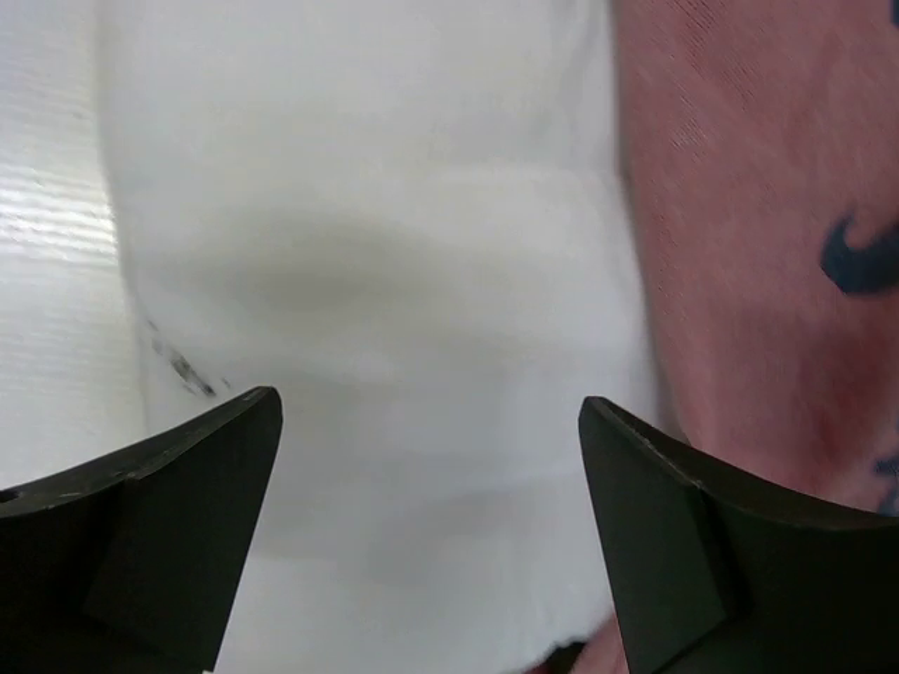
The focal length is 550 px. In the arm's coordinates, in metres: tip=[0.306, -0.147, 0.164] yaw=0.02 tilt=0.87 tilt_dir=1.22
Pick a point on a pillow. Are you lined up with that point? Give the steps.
Pillow: at (379, 281)
Where the gripper would land if lowered straight down: (373, 376)
Error right in the picture ≈ 0.002 m
Error up in the picture ≈ 0.034 m
Picture right, in the arm's axes = (cos(yaw), sin(yaw)) = (cos(0.02), sin(0.02)) = (1.000, 0.020)
Picture up, in the arm's axes = (-sin(yaw), cos(yaw)) = (-0.020, 1.000)
Move = error right · picture right + error up · picture up = 0.002 · (1.000, 0.020) + 0.034 · (-0.020, 1.000) = (0.001, 0.034) m
New position = tip + move = (0.306, -0.147) + (0.001, 0.034) = (0.307, -0.113) m
Distance to move = √(0.001² + 0.034²) = 0.034 m
Lined up (within 0.02 m)? 0.034 ≥ 0.02, so no
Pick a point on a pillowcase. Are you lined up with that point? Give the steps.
Pillowcase: at (759, 211)
Where the gripper would land if lowered straight down: (373, 376)
Error right in the picture ≈ 0.153 m
Error up in the picture ≈ 0.065 m
Picture right, in the arm's axes = (cos(yaw), sin(yaw)) = (cos(0.02), sin(0.02)) = (1.000, 0.020)
Picture up, in the arm's axes = (-sin(yaw), cos(yaw)) = (-0.020, 1.000)
Move = error right · picture right + error up · picture up = 0.153 · (1.000, 0.020) + 0.065 · (-0.020, 1.000) = (0.152, 0.068) m
New position = tip + move = (0.306, -0.147) + (0.152, 0.068) = (0.458, -0.079) m
Distance to move = √(0.152² + 0.068²) = 0.167 m
Lined up (within 0.02 m)? 0.167 ≥ 0.02, so no
